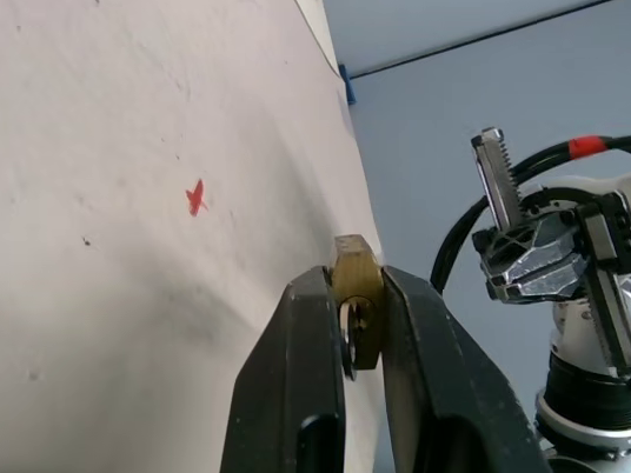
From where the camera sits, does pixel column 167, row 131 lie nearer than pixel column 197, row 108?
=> yes
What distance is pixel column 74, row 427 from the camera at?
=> About 0.081 m.
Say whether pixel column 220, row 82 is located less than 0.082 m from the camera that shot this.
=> no
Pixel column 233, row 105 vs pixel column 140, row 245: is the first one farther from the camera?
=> yes
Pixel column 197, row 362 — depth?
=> 0.124 m from the camera.
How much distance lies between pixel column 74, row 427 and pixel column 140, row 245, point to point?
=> Somewhere around 0.046 m.
